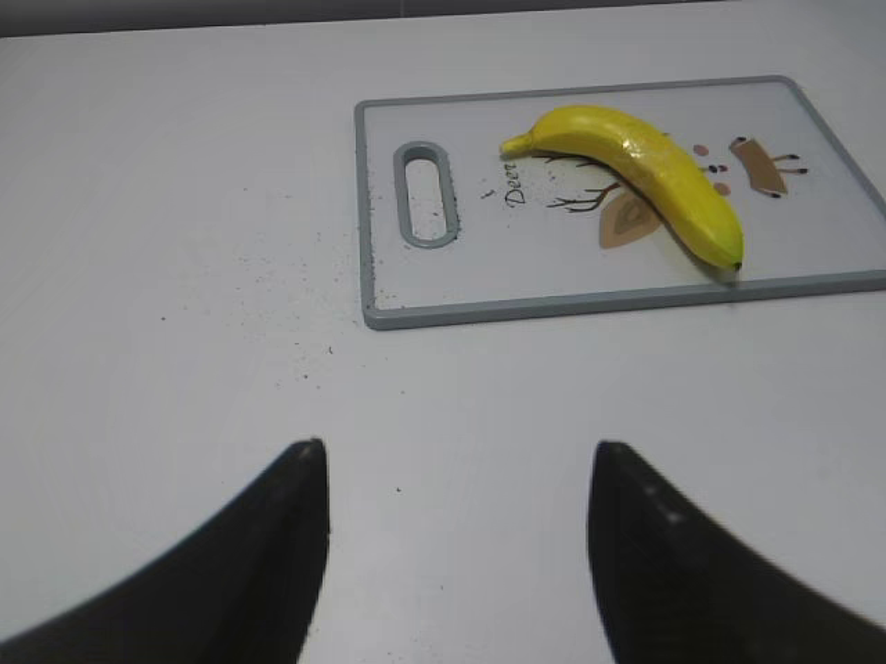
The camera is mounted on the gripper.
To line the gripper up with the grey-rimmed white plastic cutting board near 523,259, it needs to move 1.9 inches to the right.
To line the gripper up with the yellow plastic banana near 604,134, it needs to move 4.2 inches to the right.
The yellow plastic banana near 604,134 is at a depth of 18.9 inches.
Along where the gripper points, the separation between its tips and the grey-rimmed white plastic cutting board near 523,259 is 13.2 inches.
